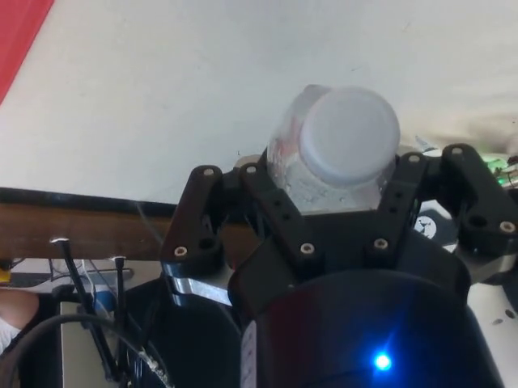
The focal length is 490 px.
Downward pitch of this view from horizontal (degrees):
16
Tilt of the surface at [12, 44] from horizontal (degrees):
22
